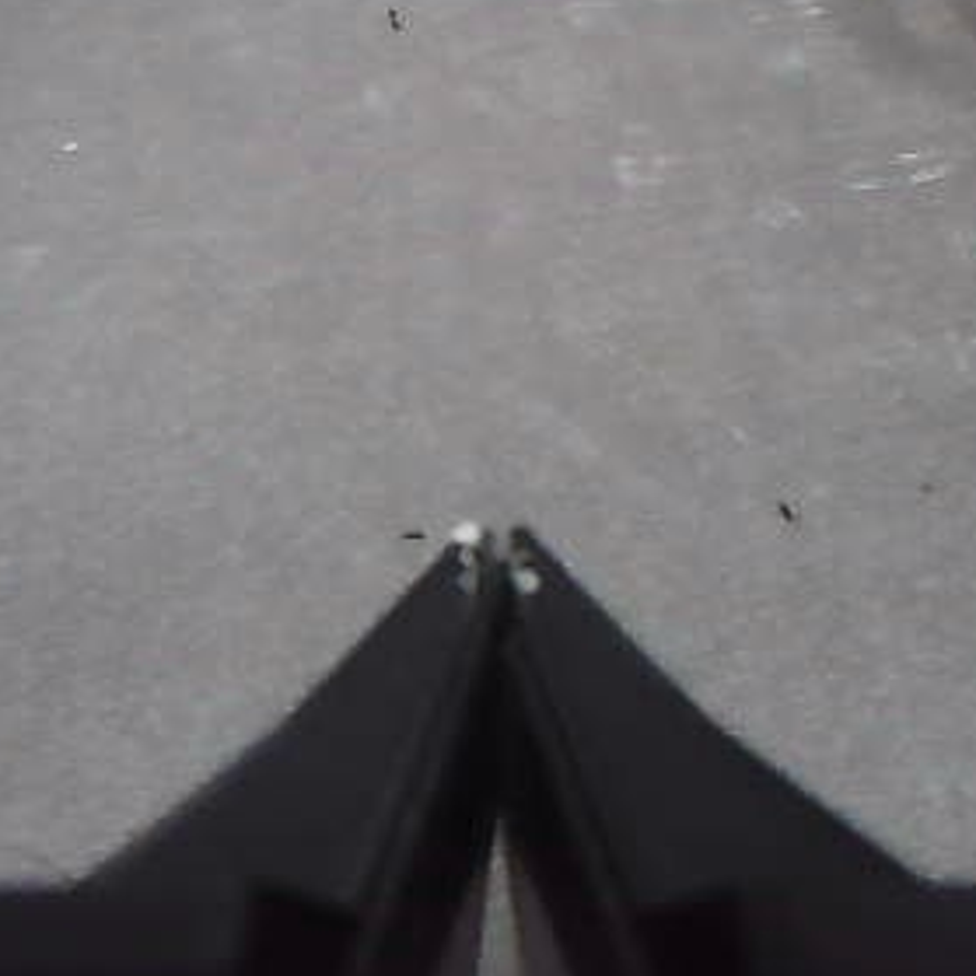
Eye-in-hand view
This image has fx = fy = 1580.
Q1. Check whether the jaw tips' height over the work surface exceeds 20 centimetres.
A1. No.

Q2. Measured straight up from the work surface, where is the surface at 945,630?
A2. Approx. 0.0 centimetres.

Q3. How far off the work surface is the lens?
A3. Approx. 21.3 centimetres.

